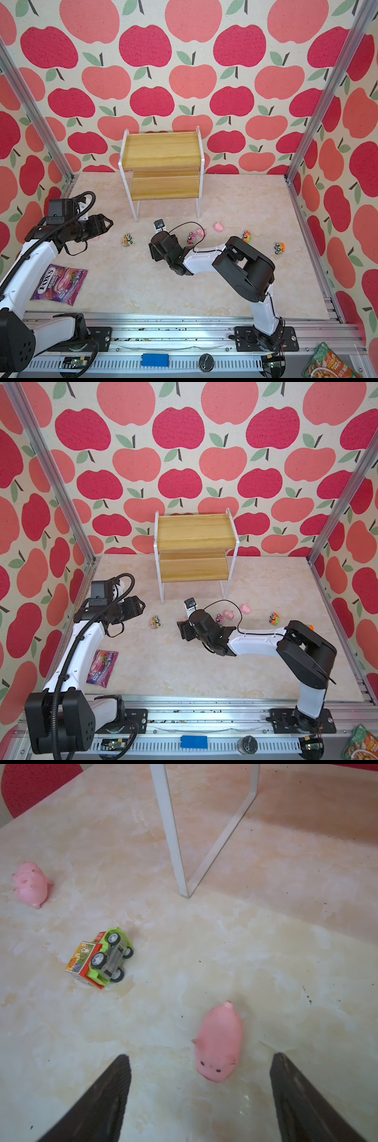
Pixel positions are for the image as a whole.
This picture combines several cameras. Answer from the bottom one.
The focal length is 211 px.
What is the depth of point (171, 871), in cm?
26.2
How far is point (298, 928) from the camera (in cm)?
20.6
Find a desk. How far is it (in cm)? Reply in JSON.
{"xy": [320, 961], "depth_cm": 18.8}
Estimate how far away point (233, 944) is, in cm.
20.5
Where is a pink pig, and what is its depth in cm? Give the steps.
Pixel: (217, 1041)
Opposite edges: (199, 1030), (240, 1051)
Apparent size = √((240 - 199)² + (1051 - 1030)²) = 46 px
Real size ≈ 3.1 cm
Distance from the camera = focal length · real size / apparent size = 211 · 3.1 / 46 = 14.2 cm
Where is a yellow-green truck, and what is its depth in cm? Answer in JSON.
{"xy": [104, 961], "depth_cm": 17.6}
